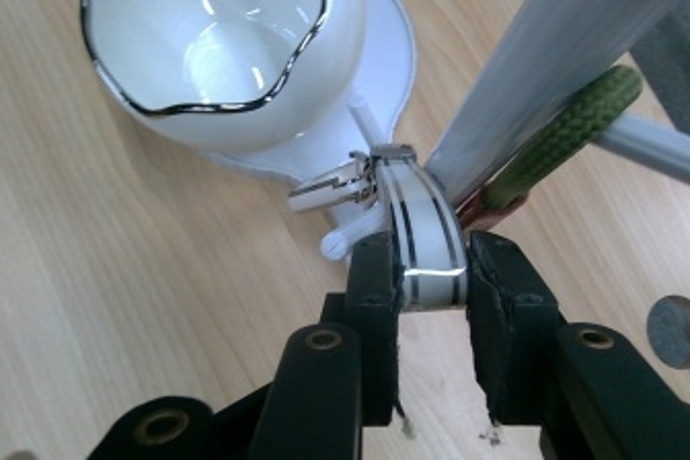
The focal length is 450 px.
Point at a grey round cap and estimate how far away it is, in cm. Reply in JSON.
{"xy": [678, 331], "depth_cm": 30.6}
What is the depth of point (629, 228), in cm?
30.7
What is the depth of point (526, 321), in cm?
7.5
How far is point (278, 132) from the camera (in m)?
0.21
